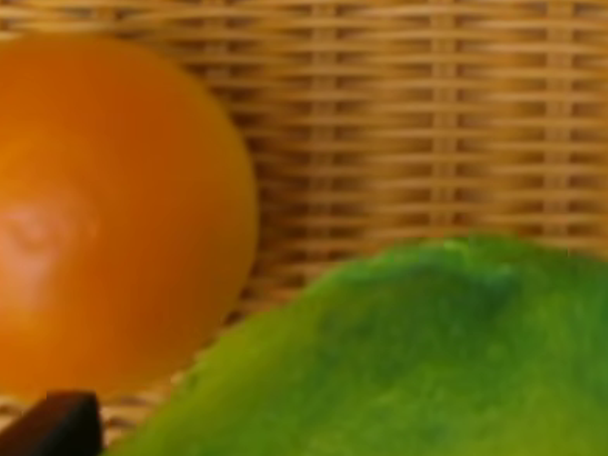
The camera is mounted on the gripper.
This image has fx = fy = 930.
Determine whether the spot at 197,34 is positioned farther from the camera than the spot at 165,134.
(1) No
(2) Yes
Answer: (2)
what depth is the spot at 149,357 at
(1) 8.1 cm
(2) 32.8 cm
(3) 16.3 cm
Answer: (3)
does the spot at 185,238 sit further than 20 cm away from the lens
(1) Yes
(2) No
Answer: (2)
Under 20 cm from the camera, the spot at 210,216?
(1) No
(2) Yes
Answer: (2)
